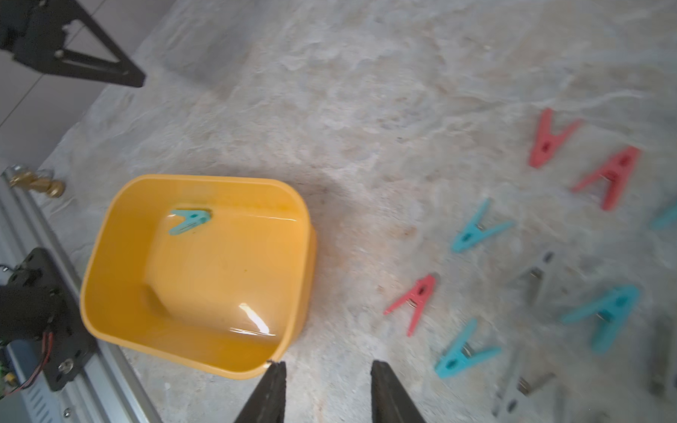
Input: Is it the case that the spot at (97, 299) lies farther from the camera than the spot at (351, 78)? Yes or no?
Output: No.
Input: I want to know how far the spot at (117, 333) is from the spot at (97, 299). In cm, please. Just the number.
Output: 4.8
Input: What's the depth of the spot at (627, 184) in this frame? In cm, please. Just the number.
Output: 23.1
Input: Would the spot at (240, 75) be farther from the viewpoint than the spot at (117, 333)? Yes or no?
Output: Yes.
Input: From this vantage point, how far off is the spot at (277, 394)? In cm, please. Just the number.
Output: 7.5
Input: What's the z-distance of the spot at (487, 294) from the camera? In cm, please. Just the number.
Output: 23.1
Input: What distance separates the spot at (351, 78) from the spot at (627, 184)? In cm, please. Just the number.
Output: 29.3
